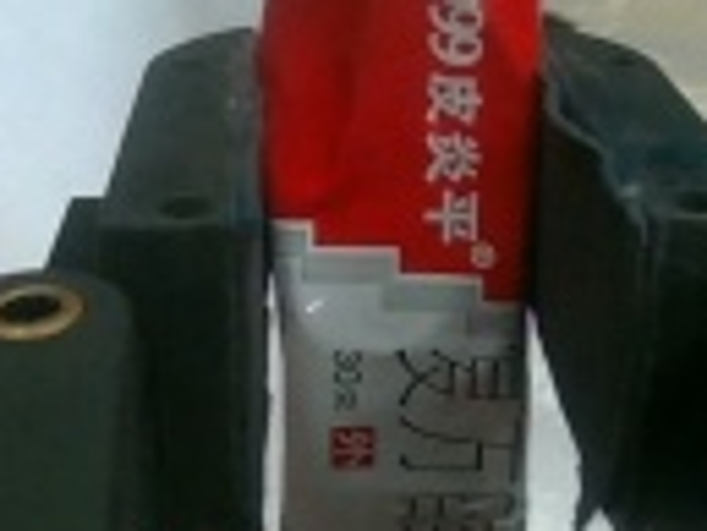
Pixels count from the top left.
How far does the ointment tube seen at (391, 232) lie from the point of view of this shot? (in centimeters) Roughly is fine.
10 cm
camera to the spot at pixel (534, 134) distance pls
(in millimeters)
94 mm
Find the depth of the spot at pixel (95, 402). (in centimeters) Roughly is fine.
7 cm
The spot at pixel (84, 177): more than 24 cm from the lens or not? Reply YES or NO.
YES
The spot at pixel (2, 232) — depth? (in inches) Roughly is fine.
13 in
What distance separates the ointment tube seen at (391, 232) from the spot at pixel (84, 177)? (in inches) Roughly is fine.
10 in
